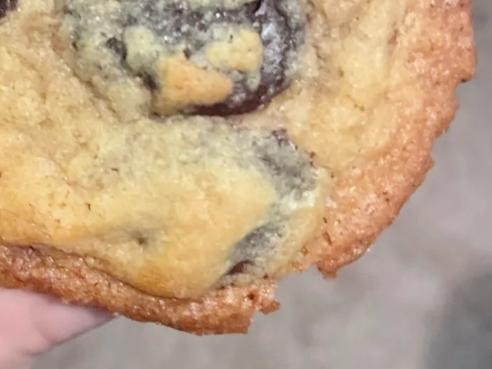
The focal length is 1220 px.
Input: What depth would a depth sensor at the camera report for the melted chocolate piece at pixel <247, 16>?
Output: 0.183 metres.
